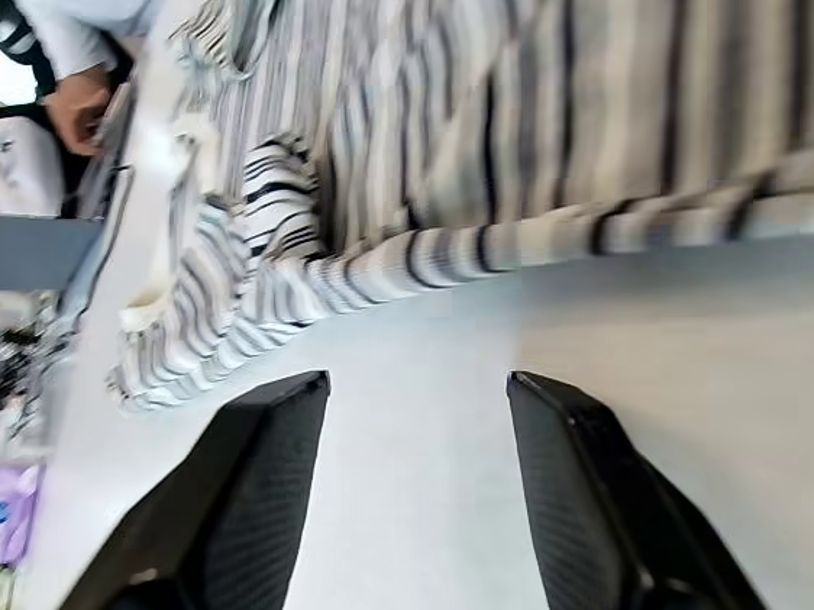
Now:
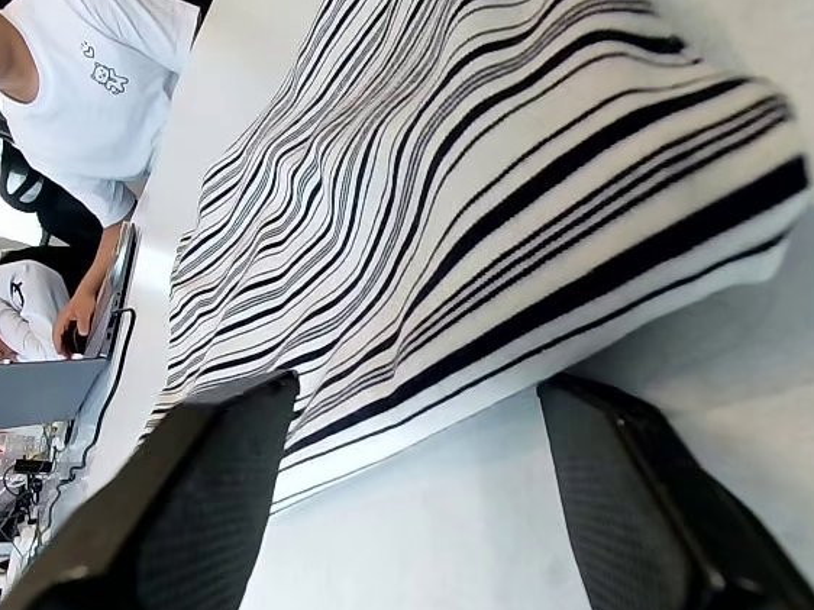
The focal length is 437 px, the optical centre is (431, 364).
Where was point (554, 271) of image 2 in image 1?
moved
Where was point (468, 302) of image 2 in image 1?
moved
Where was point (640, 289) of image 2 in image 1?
moved
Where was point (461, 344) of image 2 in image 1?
moved
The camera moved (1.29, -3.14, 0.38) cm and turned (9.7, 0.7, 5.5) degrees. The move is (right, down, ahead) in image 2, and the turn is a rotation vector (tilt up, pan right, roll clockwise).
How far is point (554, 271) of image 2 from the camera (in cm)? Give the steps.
Match in image 1: it moved, so can't triangulate
Estimated depth ≈ 7.7 cm
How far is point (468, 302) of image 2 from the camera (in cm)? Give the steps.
Match in image 1: it moved, so can't triangulate
Estimated depth ≈ 8.9 cm
